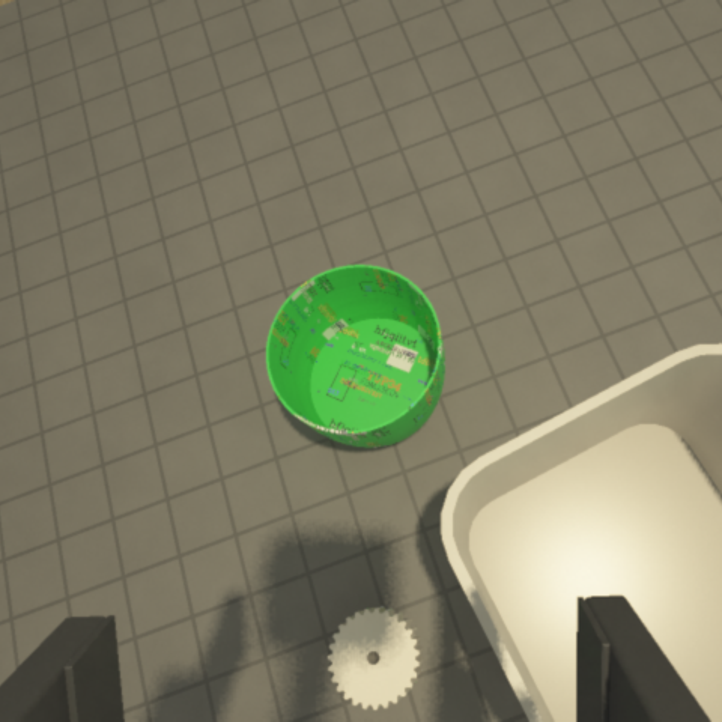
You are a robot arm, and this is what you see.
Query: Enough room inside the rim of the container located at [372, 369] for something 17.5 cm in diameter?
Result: No
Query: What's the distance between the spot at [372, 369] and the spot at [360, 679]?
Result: 15.6 cm
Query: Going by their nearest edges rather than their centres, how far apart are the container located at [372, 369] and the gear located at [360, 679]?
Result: 7.8 cm
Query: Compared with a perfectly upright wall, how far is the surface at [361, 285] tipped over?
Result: 2 degrees
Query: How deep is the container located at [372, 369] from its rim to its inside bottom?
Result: 5.7 cm
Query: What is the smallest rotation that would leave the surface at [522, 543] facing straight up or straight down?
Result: 0 degrees
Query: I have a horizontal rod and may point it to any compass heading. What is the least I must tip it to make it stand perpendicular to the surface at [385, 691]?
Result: 90 degrees
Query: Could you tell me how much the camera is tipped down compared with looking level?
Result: 68 degrees
